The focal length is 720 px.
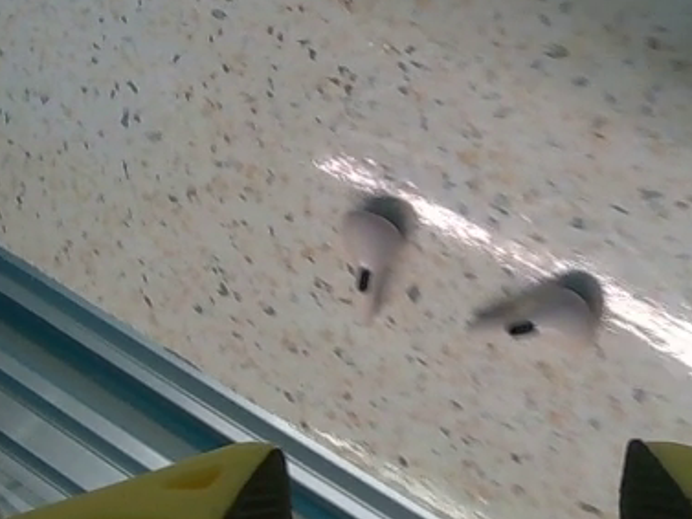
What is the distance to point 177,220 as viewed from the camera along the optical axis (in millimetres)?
222

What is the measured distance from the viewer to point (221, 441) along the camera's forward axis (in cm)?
25.7

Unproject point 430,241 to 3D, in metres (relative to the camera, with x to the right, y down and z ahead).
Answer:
(0.022, -0.005, 0.182)

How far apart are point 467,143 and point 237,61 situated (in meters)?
0.07

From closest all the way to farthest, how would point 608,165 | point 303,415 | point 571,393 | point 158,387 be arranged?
1. point 608,165
2. point 571,393
3. point 303,415
4. point 158,387

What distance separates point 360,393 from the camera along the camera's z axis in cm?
21.1

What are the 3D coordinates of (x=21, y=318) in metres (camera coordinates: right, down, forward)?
(-0.121, 0.021, 0.290)

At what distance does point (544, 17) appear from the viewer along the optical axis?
5.89 inches

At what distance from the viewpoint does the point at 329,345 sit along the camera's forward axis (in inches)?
8.28

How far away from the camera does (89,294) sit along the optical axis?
0.830 ft

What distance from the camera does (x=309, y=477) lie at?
0.24 meters

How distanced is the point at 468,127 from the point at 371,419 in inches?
3.62

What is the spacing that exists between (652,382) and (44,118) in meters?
0.19

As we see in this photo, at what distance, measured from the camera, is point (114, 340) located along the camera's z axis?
10.60 inches

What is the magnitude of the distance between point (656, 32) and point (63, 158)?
181mm

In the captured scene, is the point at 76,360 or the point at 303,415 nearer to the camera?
the point at 303,415

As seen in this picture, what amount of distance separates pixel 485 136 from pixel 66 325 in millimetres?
184

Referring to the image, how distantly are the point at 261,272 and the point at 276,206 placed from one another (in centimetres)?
2.2

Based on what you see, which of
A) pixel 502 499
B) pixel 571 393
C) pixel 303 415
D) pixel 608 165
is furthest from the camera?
pixel 303 415

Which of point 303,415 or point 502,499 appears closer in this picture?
point 502,499

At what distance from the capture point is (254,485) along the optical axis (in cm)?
8.2

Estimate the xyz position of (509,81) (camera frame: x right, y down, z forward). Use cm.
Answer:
(3.7, -4.0, 15.8)
